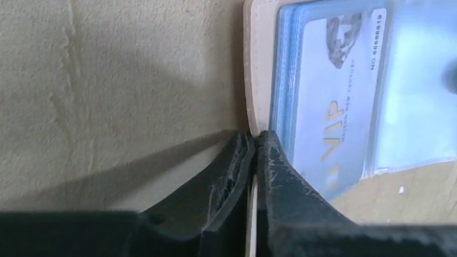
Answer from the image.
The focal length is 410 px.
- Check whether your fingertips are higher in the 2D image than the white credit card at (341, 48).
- nope
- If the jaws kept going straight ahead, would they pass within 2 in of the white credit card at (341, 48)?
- yep
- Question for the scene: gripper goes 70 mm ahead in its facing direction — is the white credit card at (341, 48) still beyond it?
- nope
